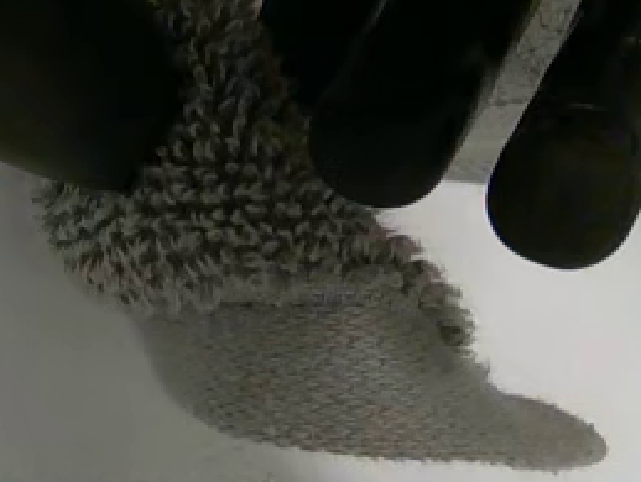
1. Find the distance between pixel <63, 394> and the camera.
Approximately 15.3cm
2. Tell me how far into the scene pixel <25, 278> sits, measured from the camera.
Approximately 15.8cm
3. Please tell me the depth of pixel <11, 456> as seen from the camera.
Approximately 14.2cm
